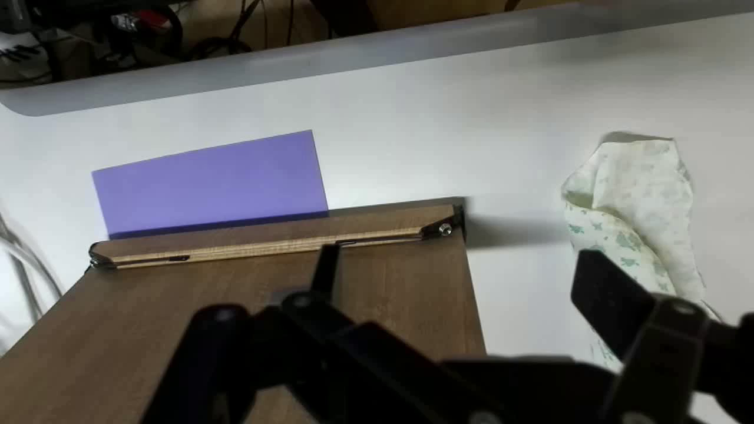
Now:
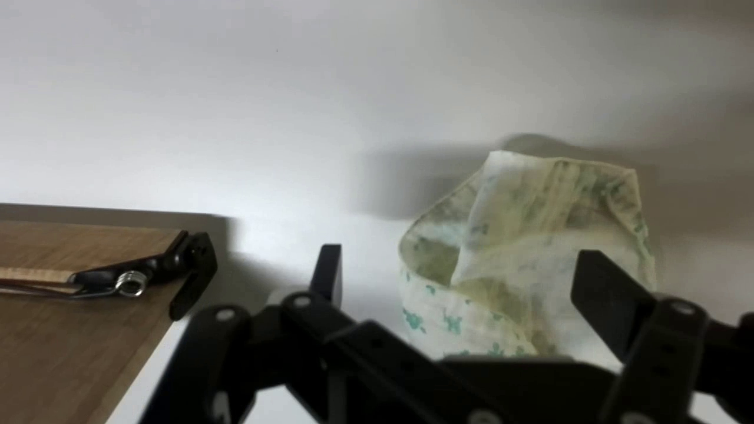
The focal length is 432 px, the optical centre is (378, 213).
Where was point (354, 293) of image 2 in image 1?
[535, 225]
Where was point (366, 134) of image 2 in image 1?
[533, 144]
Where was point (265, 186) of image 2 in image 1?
[483, 178]
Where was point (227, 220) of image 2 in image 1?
[465, 198]
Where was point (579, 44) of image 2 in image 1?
[636, 84]
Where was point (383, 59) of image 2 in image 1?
[538, 106]
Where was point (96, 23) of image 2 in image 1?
[392, 112]
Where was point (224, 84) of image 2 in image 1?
[458, 131]
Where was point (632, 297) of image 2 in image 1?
on the gripper
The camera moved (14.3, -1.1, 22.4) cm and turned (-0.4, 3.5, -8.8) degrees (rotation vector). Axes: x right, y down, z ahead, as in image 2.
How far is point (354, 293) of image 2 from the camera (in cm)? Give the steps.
Match in image 1: (535, 225)
Lens distortion: small
Without the rotation = (535, 225) rotated by (0.4, -3.5, 8.8) degrees = (502, 243)
Disparity in x = 502 - 354 = 148 px
Pixels from centre = 502 - 378 = 124 px
Depth = (focal length * move right - pixels from centre * move ahead) / disparity = (432 * 14.3 - 124 * 22.4) / 148 = (6177.6 - 2777.6) / 148 = 3400 / 148 = 23.0 cm
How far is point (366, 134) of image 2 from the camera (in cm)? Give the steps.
Match in image 1: (533, 144)
Lens distortion: small
Without the rotation = (533, 144) rotated by (0.4, -3.5, 8.8) degrees = (513, 164)
Disparity in x = 513 - 366 = 147 px
Pixels from centre = 513 - 378 = 135 px
Depth = (focal length * move right - pixels from centre * move ahead) / disparity = (432 * 14.3 - 135 * 22.4) / 147 = (6177.6 - 3024) / 147 = 3153.6 / 147 = 21.5 cm
